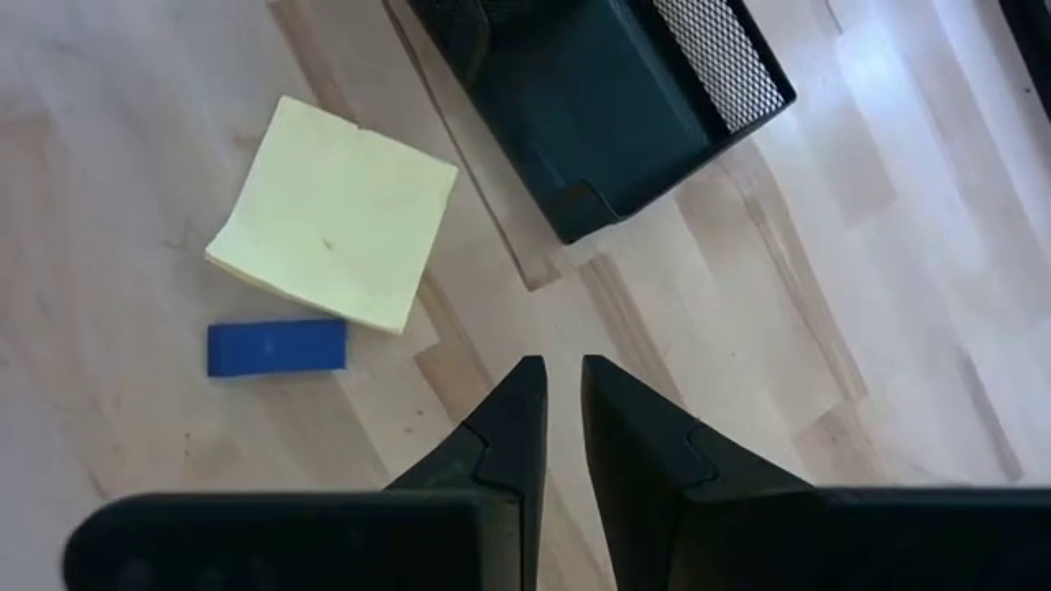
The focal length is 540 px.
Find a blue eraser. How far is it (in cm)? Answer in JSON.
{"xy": [286, 345], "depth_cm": 20.2}
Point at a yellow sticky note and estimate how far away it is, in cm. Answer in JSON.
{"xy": [330, 230], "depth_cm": 21.3}
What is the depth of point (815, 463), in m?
0.271
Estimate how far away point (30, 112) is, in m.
0.191
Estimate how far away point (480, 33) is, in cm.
19.6
